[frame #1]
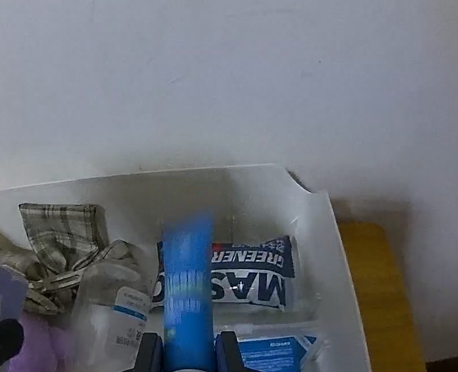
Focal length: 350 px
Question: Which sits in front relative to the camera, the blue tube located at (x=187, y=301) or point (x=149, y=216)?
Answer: blue tube located at (x=187, y=301)

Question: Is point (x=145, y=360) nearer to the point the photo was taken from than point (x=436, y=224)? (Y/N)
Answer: Y

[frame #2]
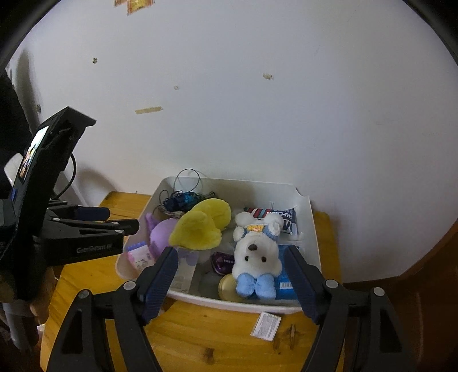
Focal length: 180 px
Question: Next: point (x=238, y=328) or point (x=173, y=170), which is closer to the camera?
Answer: point (x=238, y=328)

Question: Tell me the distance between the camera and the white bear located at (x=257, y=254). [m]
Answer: 0.232

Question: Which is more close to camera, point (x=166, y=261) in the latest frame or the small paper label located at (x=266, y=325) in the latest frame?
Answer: point (x=166, y=261) in the latest frame

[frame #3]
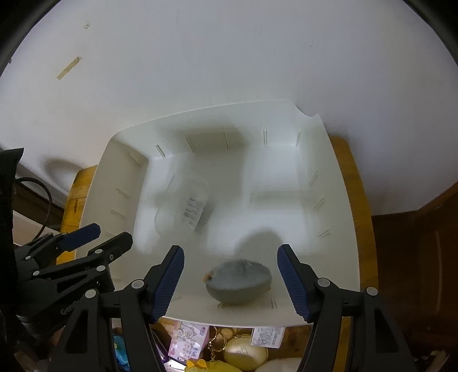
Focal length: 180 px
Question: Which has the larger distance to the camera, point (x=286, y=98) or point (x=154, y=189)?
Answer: point (x=154, y=189)

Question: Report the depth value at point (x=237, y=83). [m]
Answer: 0.198

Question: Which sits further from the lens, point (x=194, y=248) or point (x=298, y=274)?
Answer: point (x=194, y=248)

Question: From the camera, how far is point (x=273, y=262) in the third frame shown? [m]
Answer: 0.203

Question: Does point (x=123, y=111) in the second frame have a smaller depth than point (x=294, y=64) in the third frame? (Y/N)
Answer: N

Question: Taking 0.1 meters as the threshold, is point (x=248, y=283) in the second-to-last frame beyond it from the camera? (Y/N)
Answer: Y

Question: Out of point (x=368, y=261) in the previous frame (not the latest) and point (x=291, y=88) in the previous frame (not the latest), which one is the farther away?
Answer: point (x=368, y=261) in the previous frame (not the latest)

